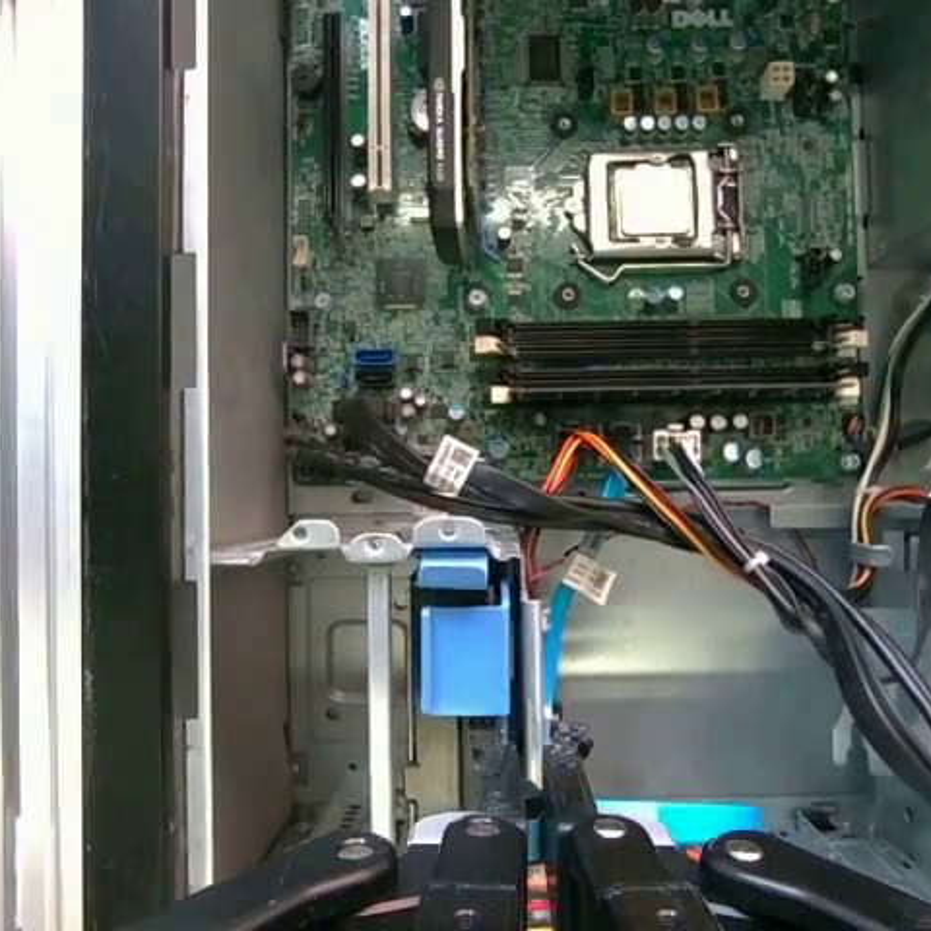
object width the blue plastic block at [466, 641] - 0.8 inches
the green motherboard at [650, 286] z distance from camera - 12.9 inches
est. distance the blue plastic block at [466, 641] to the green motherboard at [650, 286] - 7.9 inches
